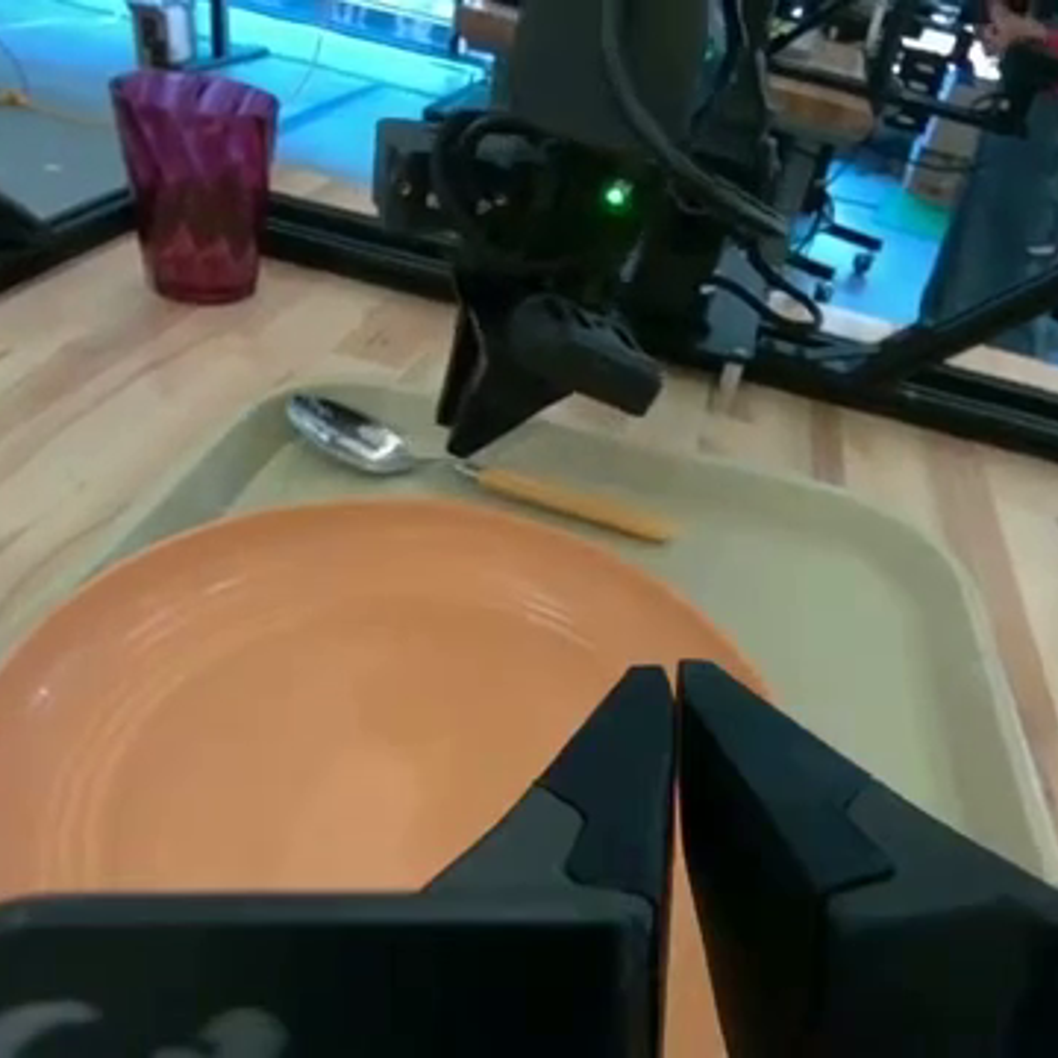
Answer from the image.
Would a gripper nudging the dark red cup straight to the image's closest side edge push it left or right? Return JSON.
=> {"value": "left"}
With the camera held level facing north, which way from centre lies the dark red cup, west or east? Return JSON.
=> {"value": "west"}
